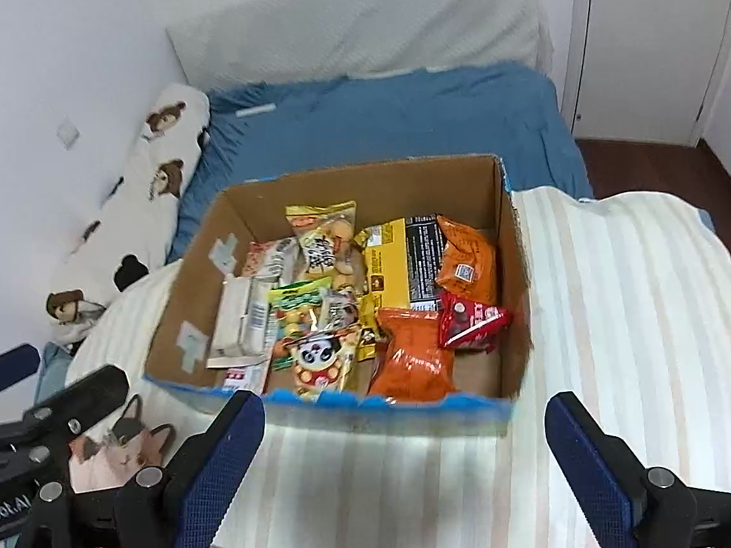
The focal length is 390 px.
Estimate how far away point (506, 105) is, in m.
1.258
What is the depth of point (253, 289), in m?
0.434
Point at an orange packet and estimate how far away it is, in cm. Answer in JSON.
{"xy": [467, 274], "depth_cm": 38.0}
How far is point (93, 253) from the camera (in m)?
0.855
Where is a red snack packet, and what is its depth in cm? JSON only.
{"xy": [470, 326], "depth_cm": 33.5}
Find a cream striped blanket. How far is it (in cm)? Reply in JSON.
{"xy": [643, 323], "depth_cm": 34.9}
